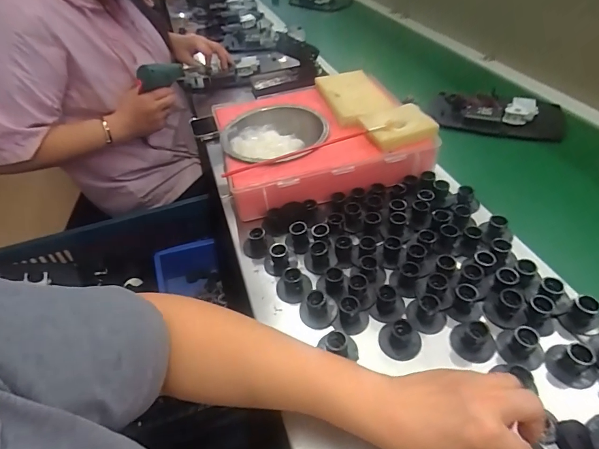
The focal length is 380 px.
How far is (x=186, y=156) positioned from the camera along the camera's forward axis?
2.821 feet

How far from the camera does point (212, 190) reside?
79.4 centimetres

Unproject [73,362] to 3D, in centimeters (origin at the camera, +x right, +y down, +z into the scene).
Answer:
(-14.0, 8.5, 23.5)

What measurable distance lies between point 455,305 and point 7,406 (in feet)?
1.253

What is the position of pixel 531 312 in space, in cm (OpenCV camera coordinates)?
(23.9, 9.1, 39.1)

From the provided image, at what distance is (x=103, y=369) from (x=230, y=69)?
0.738 m

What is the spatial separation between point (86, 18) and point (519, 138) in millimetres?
738

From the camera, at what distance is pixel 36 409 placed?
0.638ft

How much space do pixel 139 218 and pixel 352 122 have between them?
1.617 feet

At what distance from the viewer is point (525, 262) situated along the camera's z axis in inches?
16.41

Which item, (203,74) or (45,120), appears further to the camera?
(203,74)

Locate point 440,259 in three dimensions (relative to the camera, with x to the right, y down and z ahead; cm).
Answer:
(16.0, 4.0, 43.3)

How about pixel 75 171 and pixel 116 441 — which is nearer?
pixel 116 441

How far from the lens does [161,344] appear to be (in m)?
0.309

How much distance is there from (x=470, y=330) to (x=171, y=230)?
645 mm

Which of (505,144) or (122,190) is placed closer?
(505,144)

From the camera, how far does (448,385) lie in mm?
290

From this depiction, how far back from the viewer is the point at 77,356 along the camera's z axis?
0.239 m

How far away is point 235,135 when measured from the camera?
60.3cm

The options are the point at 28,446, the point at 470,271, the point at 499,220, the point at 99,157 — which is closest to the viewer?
the point at 28,446

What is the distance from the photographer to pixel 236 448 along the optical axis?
693 millimetres

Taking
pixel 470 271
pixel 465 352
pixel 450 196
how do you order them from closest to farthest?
pixel 465 352
pixel 470 271
pixel 450 196

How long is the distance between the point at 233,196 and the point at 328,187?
13.0 cm
